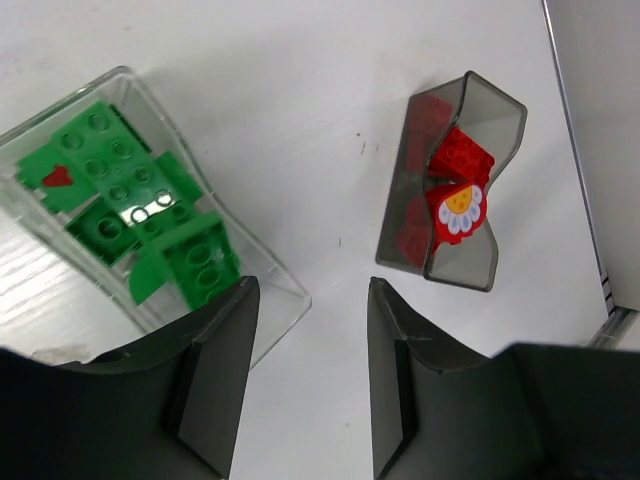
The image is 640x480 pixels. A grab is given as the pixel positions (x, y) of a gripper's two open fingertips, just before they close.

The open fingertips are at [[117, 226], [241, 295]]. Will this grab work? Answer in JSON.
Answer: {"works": false, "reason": "slips"}

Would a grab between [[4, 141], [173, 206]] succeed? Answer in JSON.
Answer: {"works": false, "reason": "finger_hits_object"}

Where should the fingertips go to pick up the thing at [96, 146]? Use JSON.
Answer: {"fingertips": [[115, 295], [229, 208]]}

